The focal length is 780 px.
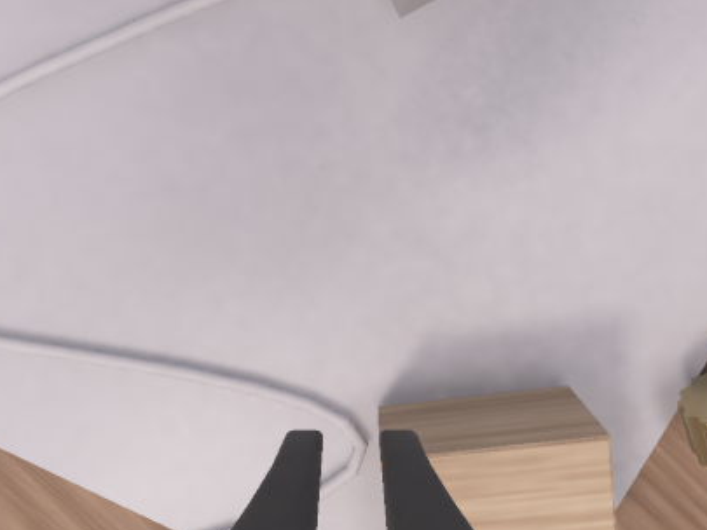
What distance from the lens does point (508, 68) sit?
8.79 inches

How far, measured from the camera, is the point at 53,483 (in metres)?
0.25

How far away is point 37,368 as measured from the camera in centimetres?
23.9

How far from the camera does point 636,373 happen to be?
23.6 centimetres

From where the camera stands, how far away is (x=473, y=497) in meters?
0.20

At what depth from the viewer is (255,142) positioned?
0.746 ft

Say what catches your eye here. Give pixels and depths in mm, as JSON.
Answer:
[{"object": "block", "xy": [531, 496], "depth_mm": 197}]

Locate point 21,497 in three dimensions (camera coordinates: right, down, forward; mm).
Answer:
(-107, 75, 248)

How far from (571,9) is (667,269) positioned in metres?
0.08

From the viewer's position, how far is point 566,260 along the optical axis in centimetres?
23.1

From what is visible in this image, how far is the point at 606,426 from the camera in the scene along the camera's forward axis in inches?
9.39

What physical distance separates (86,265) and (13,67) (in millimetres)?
60

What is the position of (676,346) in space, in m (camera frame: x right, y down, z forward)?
(0.096, 0.024, 0.234)
